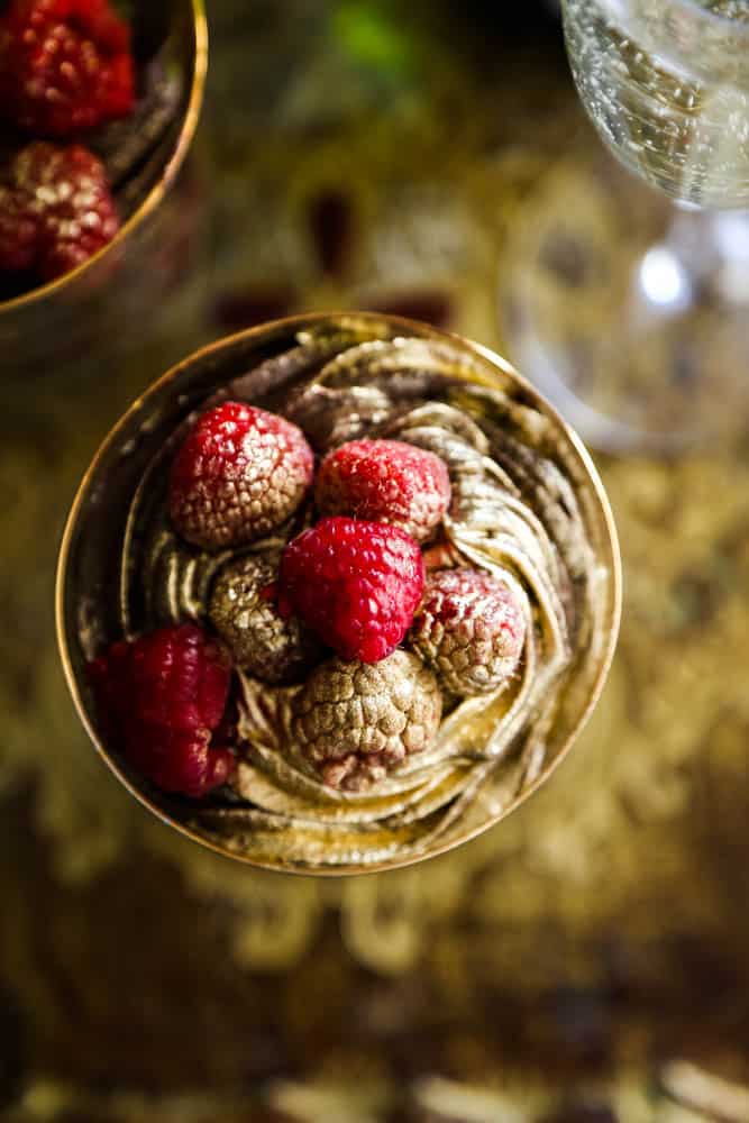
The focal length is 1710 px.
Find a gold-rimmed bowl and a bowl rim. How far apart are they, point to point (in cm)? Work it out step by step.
Gold-rimmed bowl: pixel (115, 525), depth ~ 24.8 cm
Bowl rim: pixel (594, 683), depth ~ 24.5 cm
Gap in the image plane ~ 7.3 cm
Depth gap = 24.8 - 24.5 = 0.3 cm
Total distance = sqrt(gap in the image plane**2 + depth gap**2) = sqrt(7.3**2 + 0.3**2) = 7.3 cm
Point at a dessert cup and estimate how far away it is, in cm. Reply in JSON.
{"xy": [487, 529], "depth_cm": 24.0}
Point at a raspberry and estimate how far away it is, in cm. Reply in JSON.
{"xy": [167, 705], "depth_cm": 23.2}
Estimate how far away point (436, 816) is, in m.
0.243
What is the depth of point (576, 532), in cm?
24.6
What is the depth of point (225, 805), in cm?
24.3
